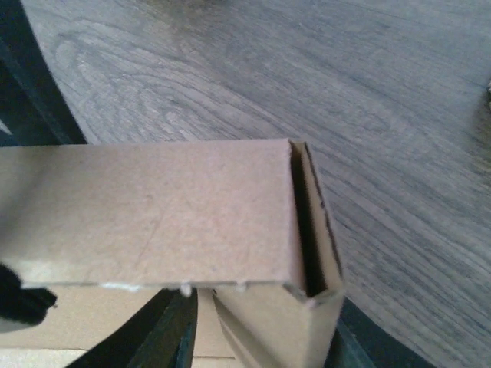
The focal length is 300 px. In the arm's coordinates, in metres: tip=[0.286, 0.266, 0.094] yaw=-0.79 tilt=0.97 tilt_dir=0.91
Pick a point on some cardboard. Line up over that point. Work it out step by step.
Cardboard: pixel (106, 225)
Spot straight below the gripper: (249, 291)
Error right in the image ≈ -0.012 m
Error up in the image ≈ 0.001 m
Image right, in the arm's axes = (cos(yaw), sin(yaw)) = (cos(-0.79), sin(-0.79)) = (0.704, -0.710)
Image up, in the arm's axes = (-sin(yaw), cos(yaw)) = (0.710, 0.704)
Move = error right × image right + error up × image up = -0.012 × (0.704, -0.710) + 0.001 × (0.710, 0.704) = (-0.008, 0.009) m
New position = tip + move = (0.286, 0.266) + (-0.008, 0.009) = (0.278, 0.275) m
Distance to move = √((-0.008)² + 0.009²) = 0.012 m
Already lined up (within 0.02 m)? 0.012 < 0.02, so yes
